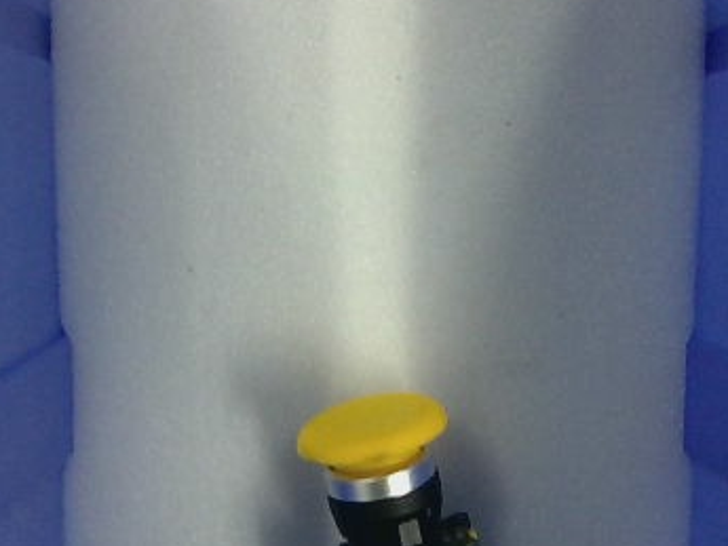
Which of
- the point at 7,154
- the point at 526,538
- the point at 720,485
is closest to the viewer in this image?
the point at 7,154

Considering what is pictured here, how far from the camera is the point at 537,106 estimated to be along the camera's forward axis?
265 millimetres

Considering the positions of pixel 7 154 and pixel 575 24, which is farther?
pixel 575 24

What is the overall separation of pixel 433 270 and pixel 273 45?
0.074 m

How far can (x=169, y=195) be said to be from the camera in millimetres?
264

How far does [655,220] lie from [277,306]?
0.107 metres

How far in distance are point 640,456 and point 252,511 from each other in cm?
11.0

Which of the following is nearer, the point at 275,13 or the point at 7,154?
the point at 7,154

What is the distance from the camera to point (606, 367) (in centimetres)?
27.3

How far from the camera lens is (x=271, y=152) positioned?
26.4 cm

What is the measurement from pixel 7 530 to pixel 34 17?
0.399 ft

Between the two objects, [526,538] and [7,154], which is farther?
[526,538]

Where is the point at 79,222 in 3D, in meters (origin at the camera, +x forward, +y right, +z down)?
(0.263, -0.075, -0.013)

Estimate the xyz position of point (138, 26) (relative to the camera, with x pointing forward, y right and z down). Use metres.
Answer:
(0.259, -0.059, -0.065)

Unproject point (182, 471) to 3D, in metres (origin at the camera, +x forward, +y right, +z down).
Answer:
(0.271, -0.050, 0.054)

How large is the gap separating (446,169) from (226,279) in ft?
0.218

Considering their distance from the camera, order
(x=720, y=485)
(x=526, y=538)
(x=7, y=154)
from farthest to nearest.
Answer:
(x=526, y=538), (x=720, y=485), (x=7, y=154)

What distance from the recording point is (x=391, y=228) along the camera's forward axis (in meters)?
0.267

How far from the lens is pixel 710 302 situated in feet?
0.861

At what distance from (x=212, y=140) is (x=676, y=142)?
0.126 metres

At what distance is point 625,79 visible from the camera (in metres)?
0.265

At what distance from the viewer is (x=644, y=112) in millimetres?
266

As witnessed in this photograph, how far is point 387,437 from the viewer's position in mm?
243
